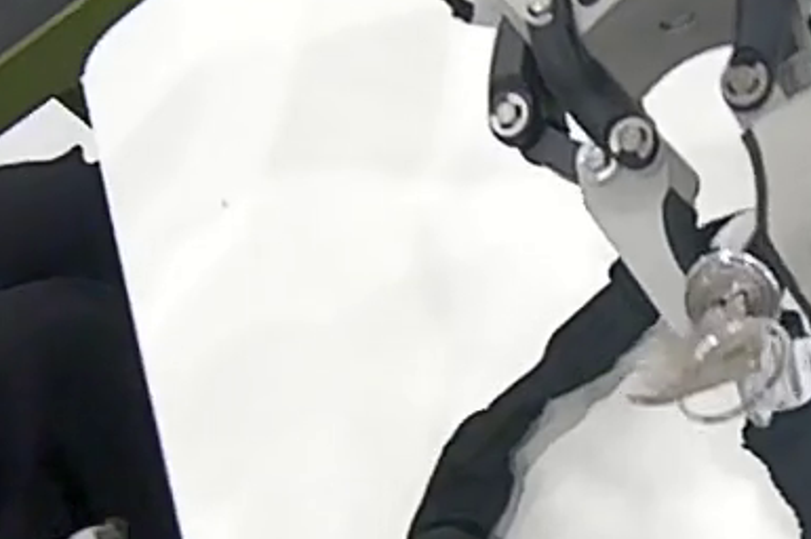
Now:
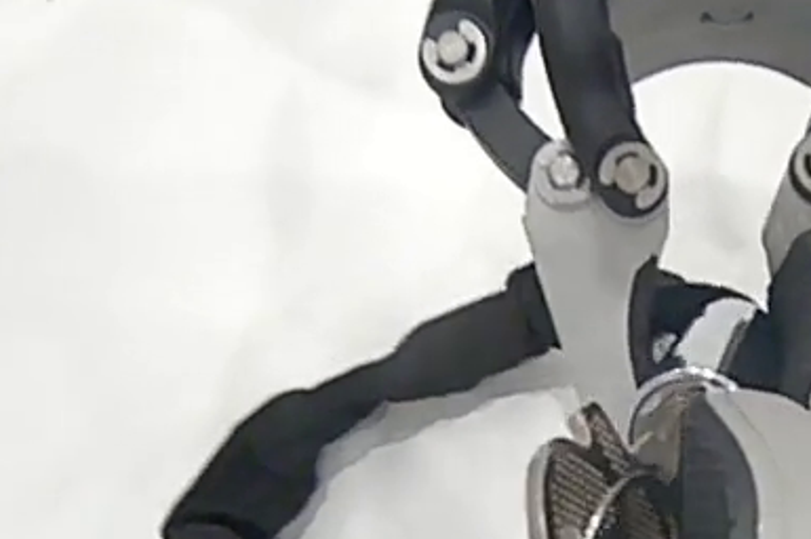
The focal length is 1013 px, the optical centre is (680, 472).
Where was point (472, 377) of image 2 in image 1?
[609, 360]
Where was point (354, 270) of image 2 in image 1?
[499, 320]
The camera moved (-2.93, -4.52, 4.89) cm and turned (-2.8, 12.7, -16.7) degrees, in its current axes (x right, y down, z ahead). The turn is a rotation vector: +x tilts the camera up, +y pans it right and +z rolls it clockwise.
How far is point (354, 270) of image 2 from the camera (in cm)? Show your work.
In image 1: (499, 320)
Lens distortion: small
Corrected for the turn = (499, 320) rotated by (2.8, -12.7, 16.7) degrees = (318, 175)
Parallax in y = 175 - 270 = -95 px
Pixels from centre = 175 - 472 = -297 px
Depth = (focal length · move down - pixels from centre · move ahead) / parallax = (1013 · (-4.52) - (-297) · 4.89) / (-95) = (-4578.76 - (-1452.33)) / (-95) = -3126.43 / (-95) = 32.9 cm
